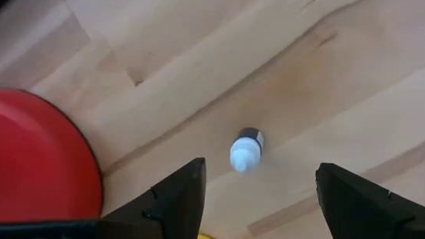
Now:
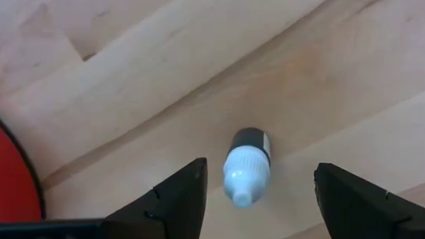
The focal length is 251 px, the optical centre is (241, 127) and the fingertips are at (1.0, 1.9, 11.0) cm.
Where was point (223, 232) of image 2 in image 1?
[232, 206]
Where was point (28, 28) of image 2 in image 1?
[102, 65]
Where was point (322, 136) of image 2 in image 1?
[302, 130]
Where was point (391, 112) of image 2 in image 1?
[350, 112]
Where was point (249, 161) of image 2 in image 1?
[246, 145]
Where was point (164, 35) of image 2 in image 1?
[190, 66]
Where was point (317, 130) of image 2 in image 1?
[298, 126]
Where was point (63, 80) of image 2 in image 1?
[121, 99]
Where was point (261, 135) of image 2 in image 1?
[256, 132]
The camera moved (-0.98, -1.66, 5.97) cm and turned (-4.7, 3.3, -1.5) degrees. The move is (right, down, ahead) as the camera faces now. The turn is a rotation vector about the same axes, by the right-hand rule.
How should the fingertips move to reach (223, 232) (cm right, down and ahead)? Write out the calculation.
In image 1: (232, 206)
Lens distortion: small
With the camera's turn undone = (232, 206) rotated by (4.7, -3.3, 1.5) degrees = (216, 184)
Disparity in y = 184 - 232 = -48 px
Pixels from centre = 184 - 127 = 57 px
Depth = (focal length * move down - pixels from centre * move ahead) / disparity = (251 * (-1.66) - 57 * 5.97) / (-48) = (-416.66 - 340.29) / (-48) = -756.95 / (-48) = 15.8 cm
Right of the camera = (x - centre x) * depth / focal length = (223 - 241) * 15.8 / 251 = -1.1 cm
Down from the camera = (y - centre y) * depth / focal length = (232 - 127) * 15.8 / 251 = 6.6 cm
Offset = (right, down, depth) - fingertips = (-1.1, 6.6, 15.8) - (1.0, 1.9, 11.0) = (-2.1, 4.7, 4.8) cm
Between the fingers? no
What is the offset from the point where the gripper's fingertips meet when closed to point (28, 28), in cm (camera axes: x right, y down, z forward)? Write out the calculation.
In image 1: (102, 65)
Lens distortion: small
With the camera's turn undone = (102, 65) rotated by (4.7, -3.3, 1.5) degrees = (81, 36)
Disparity in x = 81 - 28 = 53 px
Pixels from centre = 81 - 241 = -160 px
Depth = (focal length * move right - pixels from centre * move ahead) / disparity = (251 * (-0.98) - (-160) * 5.97) / 53 = (-245.98 - (-955.2)) / 53 = 709.22 / 53 = 13.4 cm
Right of the camera = (x - centre x) * depth / focal length = (28 - 241) * 13.4 / 251 = -11.4 cm
Down from the camera = (y - centre y) * depth / focal length = (28 - 127) * 13.4 / 251 = -5.3 cm
Offset = (right, down, depth) - fingertips = (-11.4, -5.3, 13.4) - (1.0, 1.9, 11.0) = (-12.4, -7.2, 2.4) cm
Between the fingers? no
